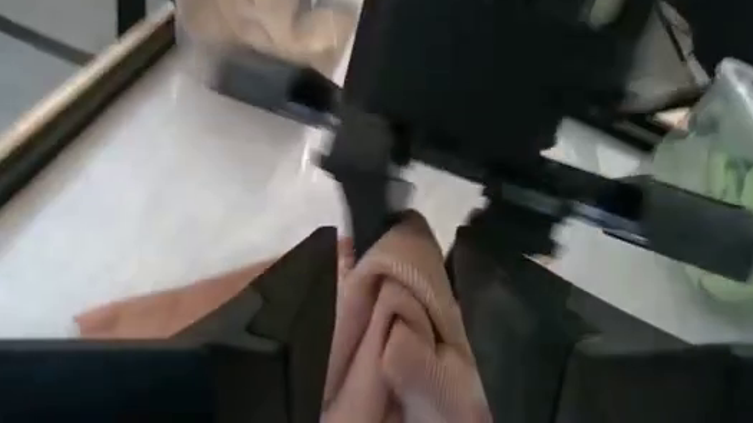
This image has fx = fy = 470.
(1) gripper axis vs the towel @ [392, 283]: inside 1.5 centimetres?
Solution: no
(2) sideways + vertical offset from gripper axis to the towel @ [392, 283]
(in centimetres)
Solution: right: 0.1 and down: 3.1
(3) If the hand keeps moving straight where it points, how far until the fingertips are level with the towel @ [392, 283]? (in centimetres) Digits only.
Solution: 3.2
